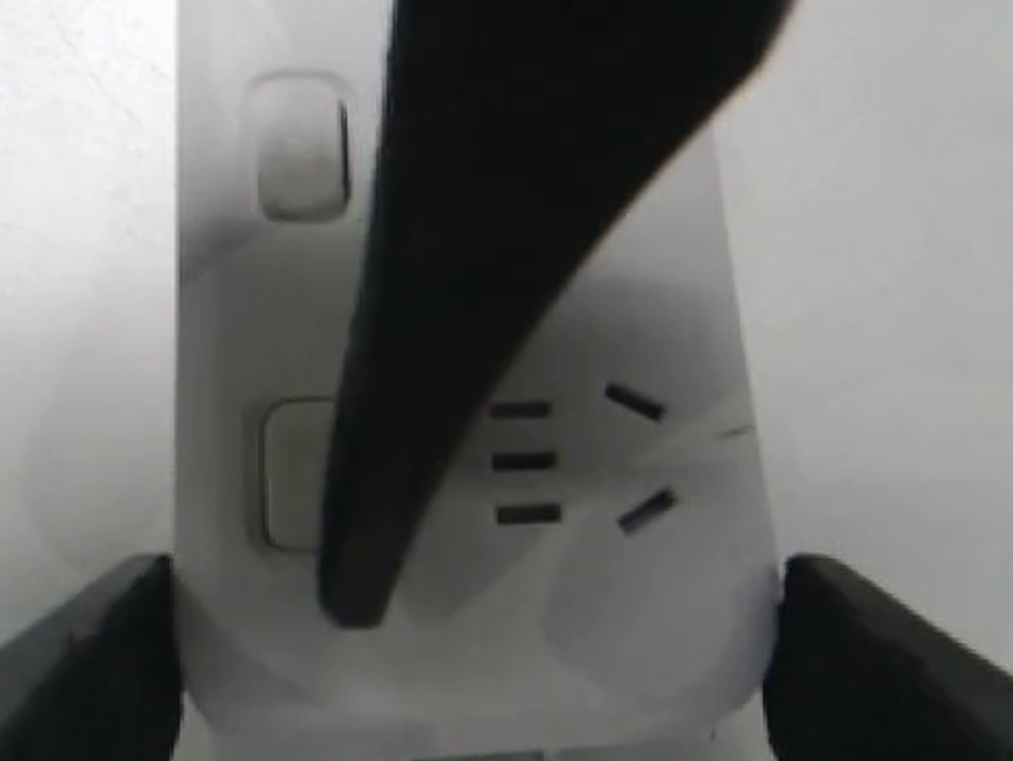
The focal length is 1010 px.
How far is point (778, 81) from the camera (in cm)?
17.8
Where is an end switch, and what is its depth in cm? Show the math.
Position in the image: (294, 474)
Edges: (287, 551), (298, 400)
Size in pixels = √((298 − 287)² + (551 − 400)²) = 151 px
Real size ≈ 1.8 cm
Depth = focal length × real size / size in pixels = 1010 × 1.8 / 151 = 12.0 cm
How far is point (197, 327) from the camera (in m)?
0.123
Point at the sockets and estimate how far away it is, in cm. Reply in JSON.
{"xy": [561, 458], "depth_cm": 12.1}
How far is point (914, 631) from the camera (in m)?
0.101
